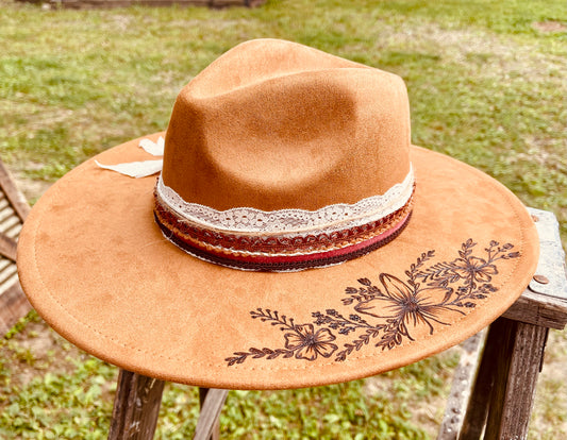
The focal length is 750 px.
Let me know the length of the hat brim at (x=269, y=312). Roughly 0.360 m
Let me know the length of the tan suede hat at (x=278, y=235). Roughly 0.365 m
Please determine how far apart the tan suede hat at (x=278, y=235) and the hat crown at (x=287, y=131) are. Roughly 0.075 m
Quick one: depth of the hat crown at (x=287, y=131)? Roughly 0.536 m
